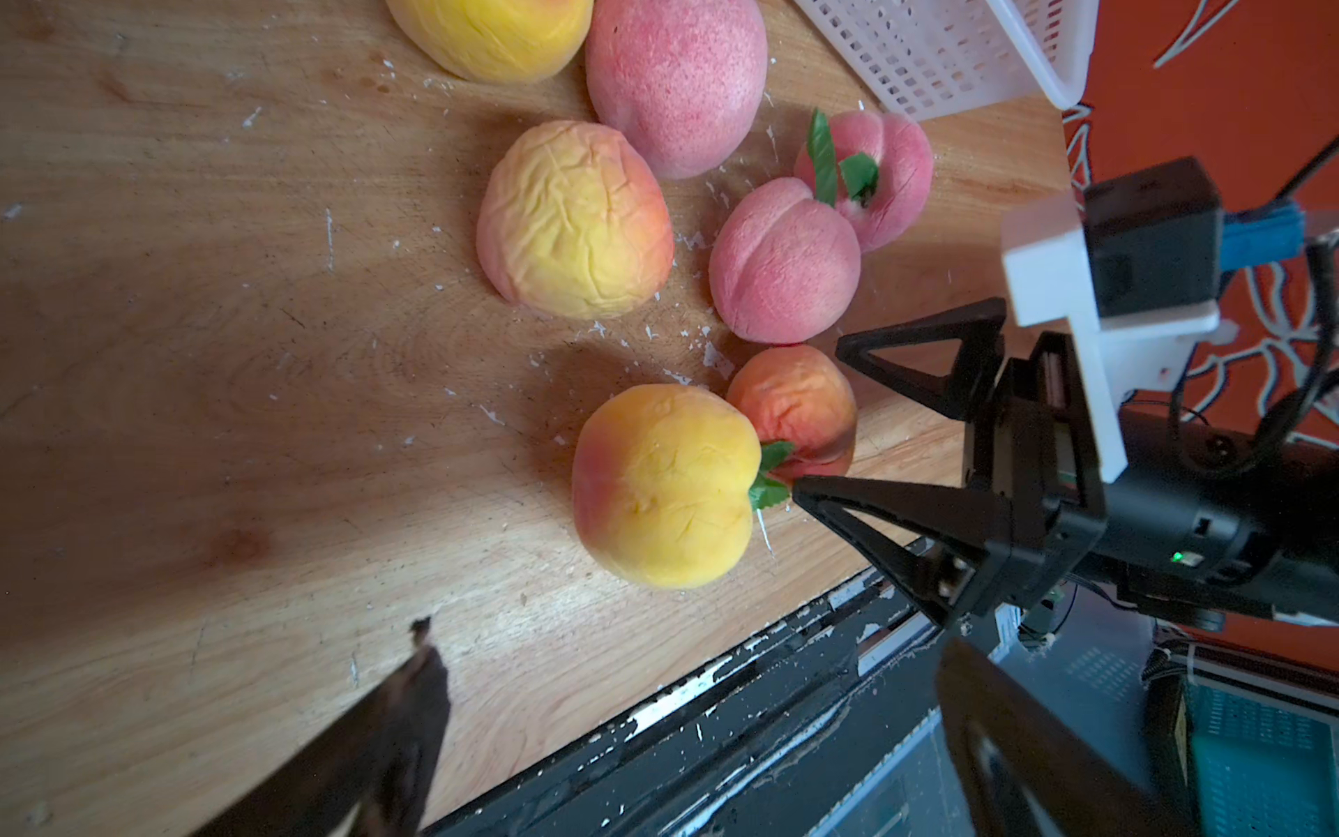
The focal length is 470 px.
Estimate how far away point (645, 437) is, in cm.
16.4
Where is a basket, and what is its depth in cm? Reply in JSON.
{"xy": [941, 56], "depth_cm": 29.0}
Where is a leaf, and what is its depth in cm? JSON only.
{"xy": [820, 134], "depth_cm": 21.9}
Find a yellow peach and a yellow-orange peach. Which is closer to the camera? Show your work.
Yellow peach: pixel (667, 446), depth ≈ 16.4 cm
Yellow-orange peach: pixel (792, 393), depth ≈ 21.0 cm
Depths: 16.4 < 21.0
Closer to the camera: yellow peach
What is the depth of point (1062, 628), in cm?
45.9
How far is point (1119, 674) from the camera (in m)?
0.53
